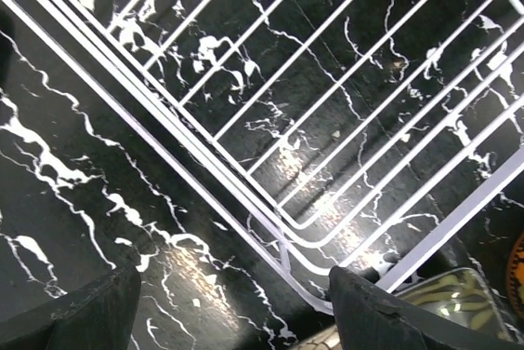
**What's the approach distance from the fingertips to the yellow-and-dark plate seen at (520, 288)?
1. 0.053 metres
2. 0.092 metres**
1

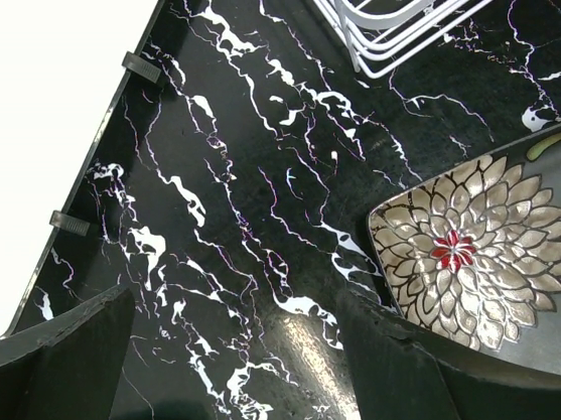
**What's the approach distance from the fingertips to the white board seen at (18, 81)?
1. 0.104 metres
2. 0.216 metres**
2

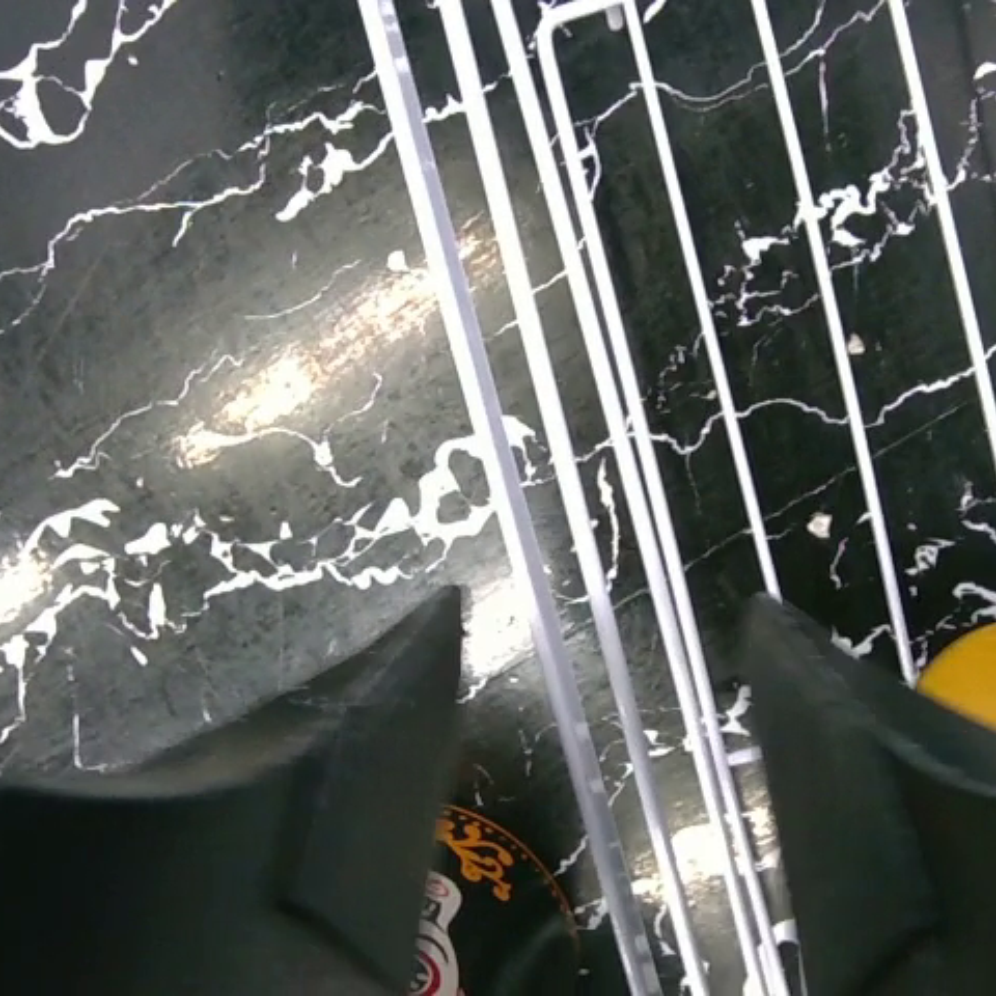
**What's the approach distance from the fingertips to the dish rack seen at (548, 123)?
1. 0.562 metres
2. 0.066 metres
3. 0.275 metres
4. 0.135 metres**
4

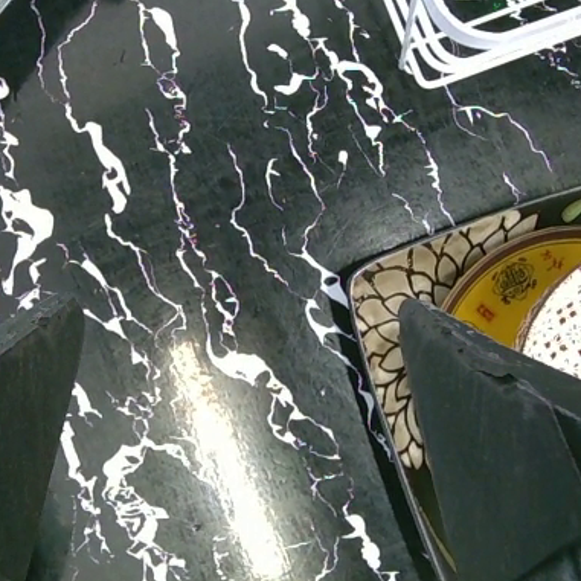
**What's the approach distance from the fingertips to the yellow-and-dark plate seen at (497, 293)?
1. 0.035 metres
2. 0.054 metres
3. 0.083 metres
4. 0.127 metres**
3

